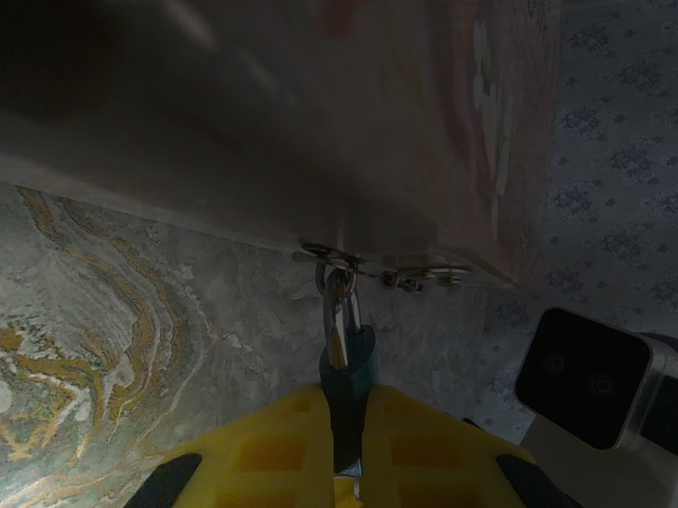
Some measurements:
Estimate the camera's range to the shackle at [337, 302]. 9 cm
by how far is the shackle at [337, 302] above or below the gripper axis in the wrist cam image 2 cm up
